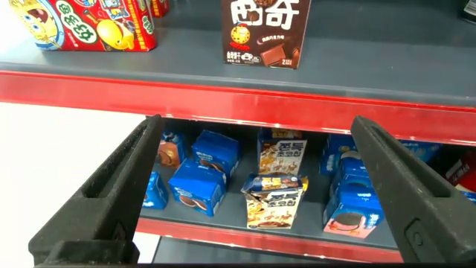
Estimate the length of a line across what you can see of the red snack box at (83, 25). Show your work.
Actual span ~ 14.6 cm
Endpoints: (25, 25), (152, 25)
Span in pixels = 152 - 25 = 127 px
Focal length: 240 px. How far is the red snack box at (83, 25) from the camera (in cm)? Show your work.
Depth = focal length * actual span / span in pixels = 240 * 14.6 / 127 = 27.6 cm
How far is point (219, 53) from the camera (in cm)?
30.1
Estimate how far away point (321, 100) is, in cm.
25.3
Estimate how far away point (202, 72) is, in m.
0.272
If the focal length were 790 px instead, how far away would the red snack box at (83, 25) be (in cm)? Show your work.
Depth = focal length * actual span / span in pixels = 790 * 14.6 / 127 = 90.8 cm
